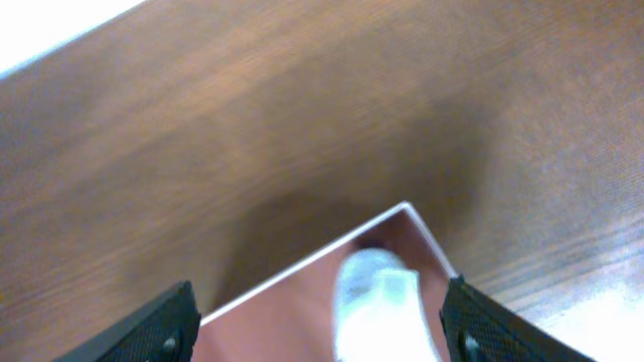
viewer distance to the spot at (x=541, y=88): 0.28 metres
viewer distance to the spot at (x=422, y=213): 0.27 metres
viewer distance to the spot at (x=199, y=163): 0.31 metres
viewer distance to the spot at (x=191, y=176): 0.31 metres
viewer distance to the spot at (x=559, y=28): 0.28 metres
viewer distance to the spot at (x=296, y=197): 0.29 metres
